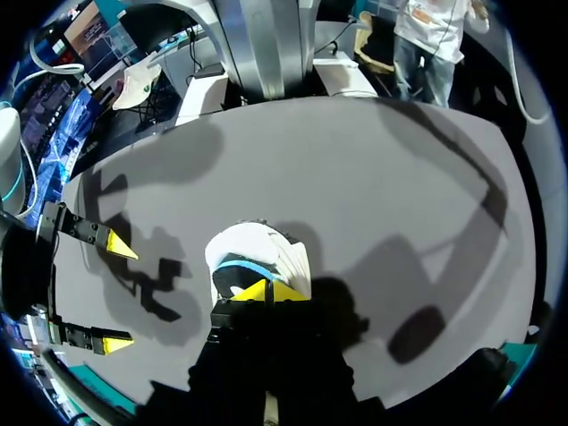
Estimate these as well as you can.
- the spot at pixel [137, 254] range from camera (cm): 23.9
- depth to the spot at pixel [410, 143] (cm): 25.6
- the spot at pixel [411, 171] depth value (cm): 24.1
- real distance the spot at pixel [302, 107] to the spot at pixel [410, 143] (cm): 19.7
